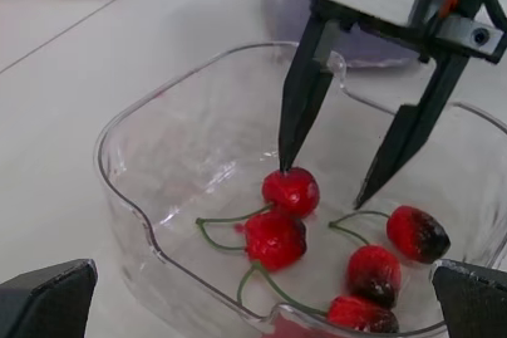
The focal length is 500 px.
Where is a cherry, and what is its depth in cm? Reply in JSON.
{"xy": [291, 189], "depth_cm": 25.6}
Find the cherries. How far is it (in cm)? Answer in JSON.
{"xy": [272, 239], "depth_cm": 24.0}
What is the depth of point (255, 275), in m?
0.25
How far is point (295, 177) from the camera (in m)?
0.26
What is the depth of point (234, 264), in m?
0.25
